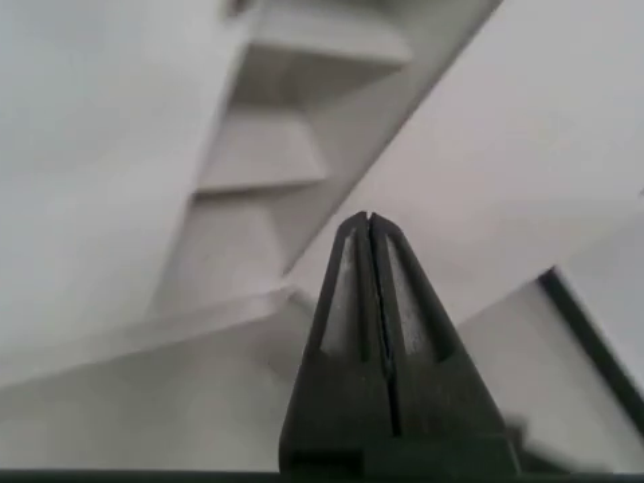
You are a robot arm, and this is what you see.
**Question:** Tell me how far into the scene the point at (604, 255) sits, measured from the camera.
**Answer:** 108.5 centimetres

**Question:** Tell me how far into the scene the point at (577, 282) sits, measured from the camera.
**Answer:** 115.6 centimetres

**Question:** Tell me how far into the scene the point at (631, 405) sits, measured from the camera.
**Answer:** 112.6 centimetres

**Question:** Tell me how far into the scene the point at (160, 318) sits, measured from the camera.
**Answer:** 45.1 centimetres

**Question:** Tell me how far into the scene the point at (317, 102) sits, measured from the camera.
**Answer:** 45.7 centimetres

**Question:** Tell me how far into the scene the point at (282, 82) sits, measured from the camera.
**Answer:** 49.3 centimetres

